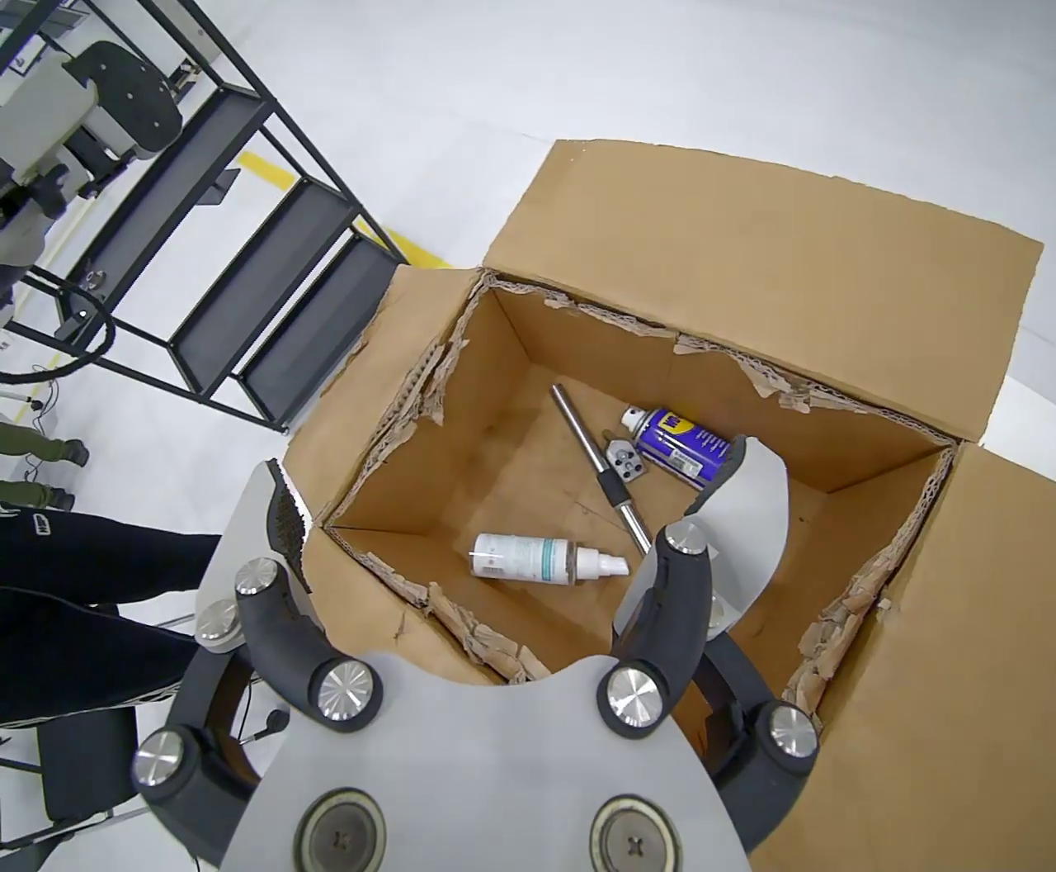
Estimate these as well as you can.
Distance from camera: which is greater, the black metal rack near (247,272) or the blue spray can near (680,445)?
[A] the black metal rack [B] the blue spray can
A
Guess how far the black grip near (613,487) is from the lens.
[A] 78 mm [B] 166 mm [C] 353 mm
C
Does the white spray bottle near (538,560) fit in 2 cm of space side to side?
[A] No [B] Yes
A
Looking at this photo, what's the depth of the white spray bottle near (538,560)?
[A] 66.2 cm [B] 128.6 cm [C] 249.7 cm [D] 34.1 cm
D
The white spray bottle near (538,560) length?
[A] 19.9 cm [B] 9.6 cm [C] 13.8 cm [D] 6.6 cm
C
